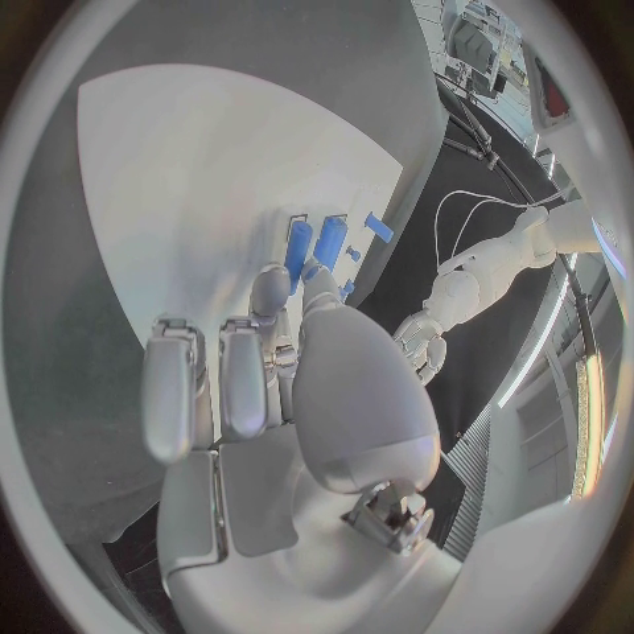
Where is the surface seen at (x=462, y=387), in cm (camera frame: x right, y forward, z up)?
(85.9, 76.6, -32.2)

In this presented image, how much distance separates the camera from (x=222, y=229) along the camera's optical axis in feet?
0.308

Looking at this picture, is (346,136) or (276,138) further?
(346,136)

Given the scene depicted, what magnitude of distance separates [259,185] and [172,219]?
54 mm

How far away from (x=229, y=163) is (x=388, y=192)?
28.4 centimetres

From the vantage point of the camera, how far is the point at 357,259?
0.244m

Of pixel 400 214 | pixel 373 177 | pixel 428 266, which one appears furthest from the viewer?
pixel 428 266

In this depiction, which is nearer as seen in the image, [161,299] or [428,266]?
[161,299]

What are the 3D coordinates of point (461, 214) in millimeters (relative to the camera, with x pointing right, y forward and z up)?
(563, 485, 306)

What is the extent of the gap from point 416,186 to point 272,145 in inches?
20.85

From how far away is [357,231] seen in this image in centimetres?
24.7

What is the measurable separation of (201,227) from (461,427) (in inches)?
52.16

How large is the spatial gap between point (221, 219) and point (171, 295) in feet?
0.154

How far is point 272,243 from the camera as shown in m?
0.134

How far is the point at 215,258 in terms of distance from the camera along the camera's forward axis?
0.101 meters

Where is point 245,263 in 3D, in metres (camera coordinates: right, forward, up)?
(-0.049, 0.124, 0.031)

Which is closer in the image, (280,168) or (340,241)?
(280,168)

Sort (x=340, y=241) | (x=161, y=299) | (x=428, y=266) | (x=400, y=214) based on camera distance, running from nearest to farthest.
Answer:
(x=161, y=299) → (x=340, y=241) → (x=400, y=214) → (x=428, y=266)

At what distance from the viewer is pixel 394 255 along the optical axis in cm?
69.7

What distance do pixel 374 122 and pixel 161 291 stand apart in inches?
8.67

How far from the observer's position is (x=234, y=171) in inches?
3.11

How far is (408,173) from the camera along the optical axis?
0.997ft

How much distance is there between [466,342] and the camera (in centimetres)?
73.1
